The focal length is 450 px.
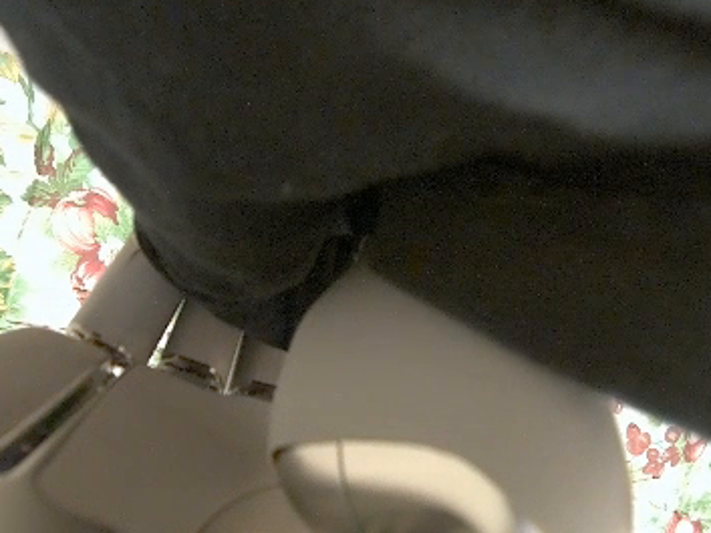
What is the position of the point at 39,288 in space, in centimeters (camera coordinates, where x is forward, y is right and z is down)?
(43.7, -32.6, 2.1)

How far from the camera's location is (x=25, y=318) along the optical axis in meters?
0.435

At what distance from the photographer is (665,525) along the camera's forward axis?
786 mm

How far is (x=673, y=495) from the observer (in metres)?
0.780

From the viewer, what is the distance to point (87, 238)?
453 mm

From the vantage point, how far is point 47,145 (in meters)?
0.424

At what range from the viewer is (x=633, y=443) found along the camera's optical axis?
730 mm

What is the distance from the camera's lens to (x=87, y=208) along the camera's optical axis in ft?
1.472

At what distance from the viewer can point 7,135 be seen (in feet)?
1.360

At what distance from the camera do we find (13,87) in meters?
0.413
